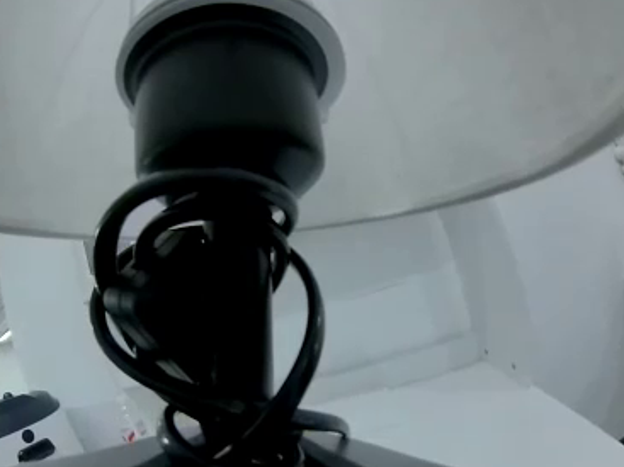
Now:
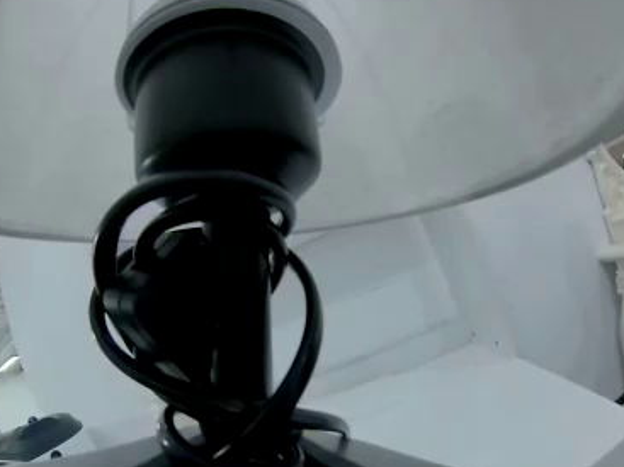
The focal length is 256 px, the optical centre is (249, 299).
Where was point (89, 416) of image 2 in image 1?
[68, 398]
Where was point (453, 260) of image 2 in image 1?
[473, 265]
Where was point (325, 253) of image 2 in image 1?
[333, 248]
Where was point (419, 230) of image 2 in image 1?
[436, 227]
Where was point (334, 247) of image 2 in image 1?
[342, 242]
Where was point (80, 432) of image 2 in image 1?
[58, 411]
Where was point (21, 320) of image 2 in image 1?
[14, 294]
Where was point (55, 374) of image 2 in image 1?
[42, 352]
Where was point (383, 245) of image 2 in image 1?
[395, 240]
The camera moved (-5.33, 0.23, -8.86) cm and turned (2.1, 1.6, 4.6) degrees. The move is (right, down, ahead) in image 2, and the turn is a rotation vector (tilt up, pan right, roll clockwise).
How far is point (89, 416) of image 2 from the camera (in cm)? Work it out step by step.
Match in image 1: (68, 398)
Lens distortion: too large to triangulate
Depth by eye ≈ 119.1 cm
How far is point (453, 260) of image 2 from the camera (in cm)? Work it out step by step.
Match in image 1: (473, 265)
Lens distortion: too large to triangulate
Depth by eye ≈ 62.5 cm
